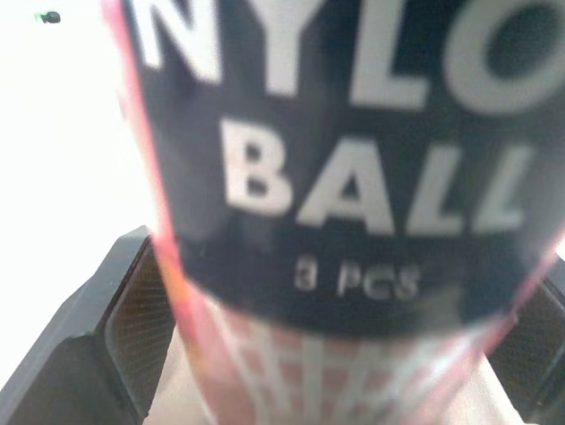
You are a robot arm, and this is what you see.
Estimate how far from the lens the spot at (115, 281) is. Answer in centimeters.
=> 6.1 cm
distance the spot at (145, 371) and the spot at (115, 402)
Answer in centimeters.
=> 0.7 cm
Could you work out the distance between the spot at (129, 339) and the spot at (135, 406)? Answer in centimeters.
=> 1.3 cm
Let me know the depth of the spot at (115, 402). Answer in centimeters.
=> 6.1 cm
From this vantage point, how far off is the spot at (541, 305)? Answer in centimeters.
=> 6.1 cm
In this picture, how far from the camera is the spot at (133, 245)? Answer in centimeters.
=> 6.7 cm
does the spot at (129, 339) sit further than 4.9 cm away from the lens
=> yes
